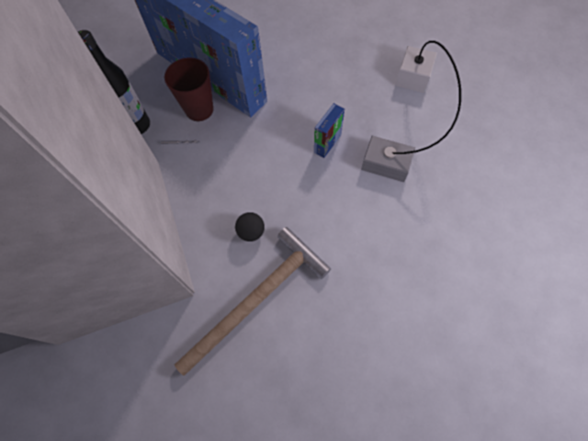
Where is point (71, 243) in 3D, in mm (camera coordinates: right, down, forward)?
(-231, 23, 432)

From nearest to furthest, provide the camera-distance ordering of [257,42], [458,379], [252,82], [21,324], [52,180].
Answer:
[52,180] < [21,324] < [458,379] < [257,42] < [252,82]

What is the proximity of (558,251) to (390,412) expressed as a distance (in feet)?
1.368

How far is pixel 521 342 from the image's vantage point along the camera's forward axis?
68.7 cm

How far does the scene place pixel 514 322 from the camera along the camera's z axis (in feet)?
2.296

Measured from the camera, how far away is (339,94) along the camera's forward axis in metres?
0.897

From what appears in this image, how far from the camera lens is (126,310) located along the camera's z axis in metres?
0.672

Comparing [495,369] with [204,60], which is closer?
[495,369]

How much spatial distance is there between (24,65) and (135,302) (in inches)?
16.41

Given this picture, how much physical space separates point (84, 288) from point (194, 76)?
492 millimetres

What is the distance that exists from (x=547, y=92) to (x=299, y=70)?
1.743 feet

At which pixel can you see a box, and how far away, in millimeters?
[328, 130], 758 millimeters

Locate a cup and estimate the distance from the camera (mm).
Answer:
(189,80), 852 mm

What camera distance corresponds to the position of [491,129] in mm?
852

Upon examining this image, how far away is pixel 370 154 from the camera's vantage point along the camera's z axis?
789mm

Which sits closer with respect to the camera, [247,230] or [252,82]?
[247,230]

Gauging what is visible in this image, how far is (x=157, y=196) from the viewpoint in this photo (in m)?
0.700

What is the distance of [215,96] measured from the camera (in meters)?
0.902

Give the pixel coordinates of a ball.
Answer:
(249, 226)

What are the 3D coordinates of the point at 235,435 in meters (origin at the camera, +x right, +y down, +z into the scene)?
(-0.090, 0.332, 0.643)
